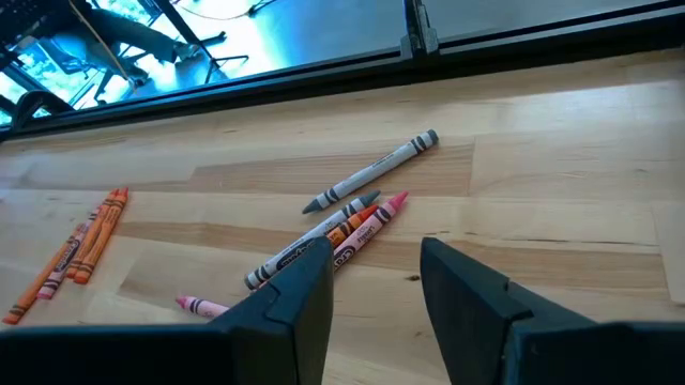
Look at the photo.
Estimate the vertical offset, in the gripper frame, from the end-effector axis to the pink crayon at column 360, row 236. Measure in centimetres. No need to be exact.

down 3 cm

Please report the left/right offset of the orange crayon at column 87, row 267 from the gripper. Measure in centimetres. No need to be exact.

left 21 cm

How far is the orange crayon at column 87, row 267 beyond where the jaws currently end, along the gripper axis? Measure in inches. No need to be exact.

roughly 5 in

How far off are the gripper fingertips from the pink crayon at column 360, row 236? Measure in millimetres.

roughly 79 mm

